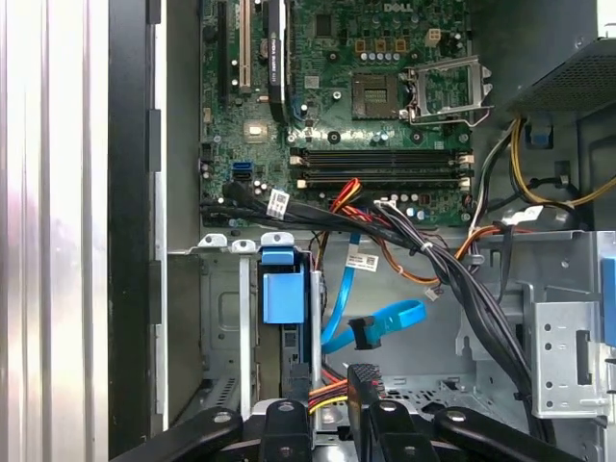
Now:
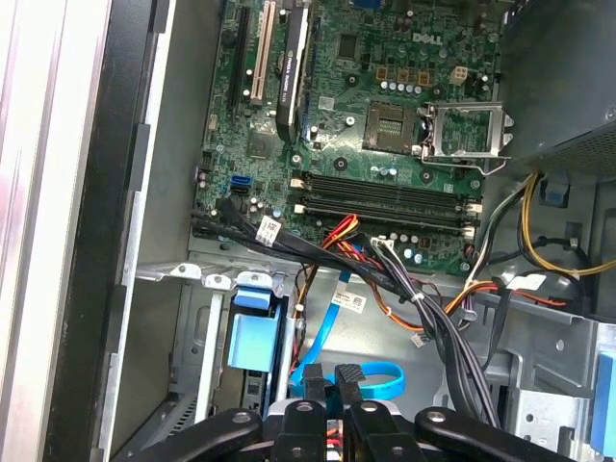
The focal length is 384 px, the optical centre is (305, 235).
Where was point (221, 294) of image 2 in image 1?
[248, 257]
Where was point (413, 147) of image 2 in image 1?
[400, 112]
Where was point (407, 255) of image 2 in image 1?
[410, 213]
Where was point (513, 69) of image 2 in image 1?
[483, 25]
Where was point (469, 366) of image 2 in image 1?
[485, 302]
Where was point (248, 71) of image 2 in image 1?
[233, 62]
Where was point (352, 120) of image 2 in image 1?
[339, 94]
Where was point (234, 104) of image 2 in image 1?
[224, 95]
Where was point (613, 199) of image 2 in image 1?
[594, 132]
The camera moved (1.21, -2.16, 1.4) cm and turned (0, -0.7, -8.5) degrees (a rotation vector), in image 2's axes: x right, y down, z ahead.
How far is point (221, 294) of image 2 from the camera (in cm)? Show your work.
Match in image 1: (248, 257)
Lens distortion: small
Without the rotation = (248, 257) rotated by (0, 0.7, 8.5) degrees = (250, 249)
Shift in y = 249 − 294 = -45 px
Pixels from centre = 249 − 235 = 14 px
Depth = (focal length × move down − pixels from centre × move ahead) ÷ shift = (384 × (-2.16) − 14 × 1.4) ÷ (-45) = (-829.44 − 19.6) ÷ (-45) = -849.04 ÷ (-45) = 18.9 cm
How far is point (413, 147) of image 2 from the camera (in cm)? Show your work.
Match in image 1: (400, 112)
Lens distortion: small
Without the rotation = (400, 112) rotated by (0, 0.7, 8.5) degrees = (422, 127)
Shift in y = 127 − 147 = -20 px
Pixels from centre = 127 − 235 = -108 px
Depth = (focal length × move down − pixels from centre × move ahead) ÷ shift = (384 × (-2.16) − (-108) × 1.4) ÷ (-20) = (-829.44 − (-151.2)) ÷ (-20) = -678.24 ÷ (-20) = 33.9 cm
